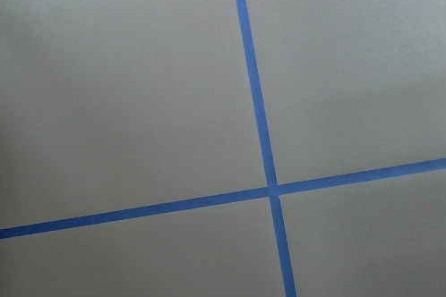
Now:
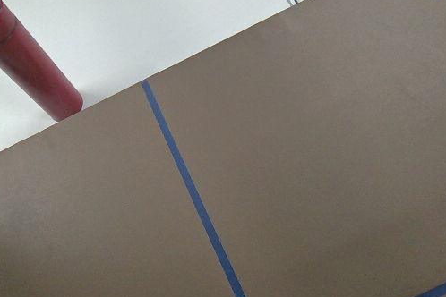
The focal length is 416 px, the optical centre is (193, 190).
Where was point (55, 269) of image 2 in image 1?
[62, 35]
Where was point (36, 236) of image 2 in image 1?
out of view
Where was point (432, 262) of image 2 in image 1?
out of view
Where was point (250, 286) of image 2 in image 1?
[273, 108]
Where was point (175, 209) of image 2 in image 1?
[212, 2]
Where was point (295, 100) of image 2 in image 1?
out of view
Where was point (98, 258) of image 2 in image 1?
[112, 36]
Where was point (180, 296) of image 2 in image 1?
[196, 99]
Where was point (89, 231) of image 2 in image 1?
[107, 1]
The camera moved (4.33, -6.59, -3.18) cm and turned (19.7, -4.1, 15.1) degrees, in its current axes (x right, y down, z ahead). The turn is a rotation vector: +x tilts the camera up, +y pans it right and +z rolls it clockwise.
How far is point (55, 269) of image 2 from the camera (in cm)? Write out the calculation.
Same point in image 1: (62, 35)
Lens distortion: small
Corrected for the turn = (62, 35) rotated by (-19.7, 4.1, -15.1) degrees = (85, 217)
Parallax in y = 217 − 269 = -52 px
Pixels from centre = 217 − 190 = 27 px
Depth = (focal length × move down − pixels from centre × move ahead) / parallax = (416 × (-6.59) − 27 × (-3.18)) / (-52) = (-2741.44 − (-85.86)) / (-52) = -2655.58 / (-52) = 51.1 cm
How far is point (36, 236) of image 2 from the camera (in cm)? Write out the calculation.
Same point in image 1: out of view, so can't triangulate
Depth by eye ≈ 53.1 cm
